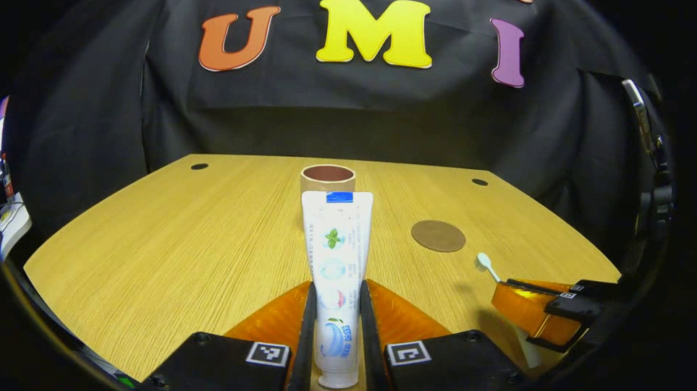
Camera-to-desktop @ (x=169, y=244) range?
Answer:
23.8 centimeters.
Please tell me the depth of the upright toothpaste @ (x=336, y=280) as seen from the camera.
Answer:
12.8 centimeters.
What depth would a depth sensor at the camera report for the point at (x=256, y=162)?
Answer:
59.2 centimeters.
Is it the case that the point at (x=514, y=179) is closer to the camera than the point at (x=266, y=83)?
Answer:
No.
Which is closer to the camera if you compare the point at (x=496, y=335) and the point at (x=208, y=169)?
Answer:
The point at (x=496, y=335).
